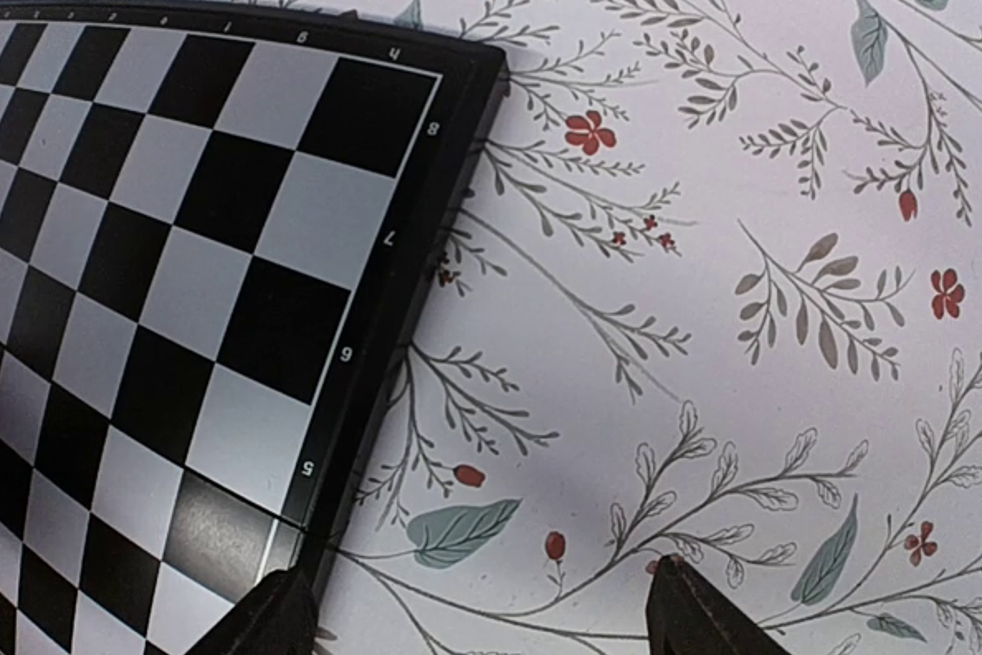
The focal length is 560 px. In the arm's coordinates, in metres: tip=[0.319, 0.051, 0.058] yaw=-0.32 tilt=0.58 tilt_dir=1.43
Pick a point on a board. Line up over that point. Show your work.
Board: pixel (197, 197)
Spot straight below the gripper: (500, 528)
Gap right in the picture ≈ -0.085 m
Gap up in the picture ≈ 0.094 m
Picture right, in the arm's axes = (cos(yaw), sin(yaw)) = (cos(-0.32), sin(-0.32)) = (0.949, -0.315)
Picture up, in the arm's axes = (-sin(yaw), cos(yaw)) = (0.315, 0.949)
Move = gap right × picture right + gap up × picture up = -0.085 × (0.949, -0.315) + 0.094 × (0.315, 0.949) = (-0.051, 0.116) m
Target = tip + move = (0.319, 0.051) + (-0.051, 0.116) = (0.268, 0.167) m
Length of the move = √((-0.051)² + 0.116²) = 0.127 m
Lined up before the move (within 0.02 m)? 0.127 ≥ 0.02, so no
